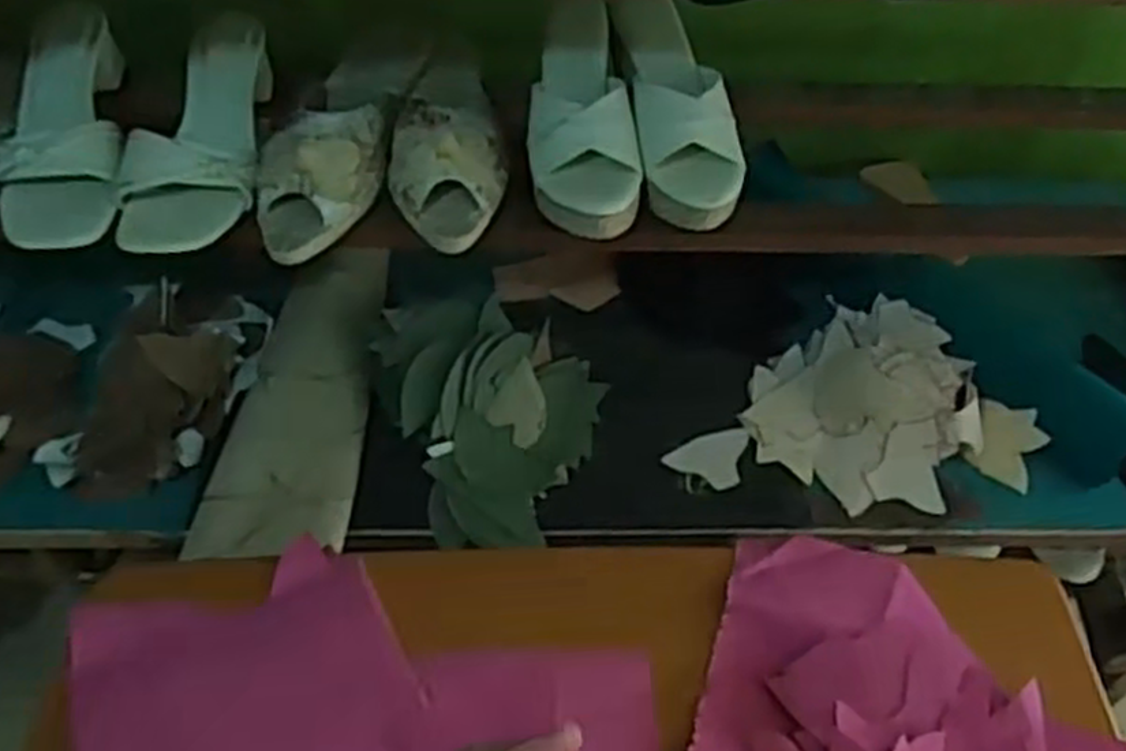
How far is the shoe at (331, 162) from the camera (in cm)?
85.1
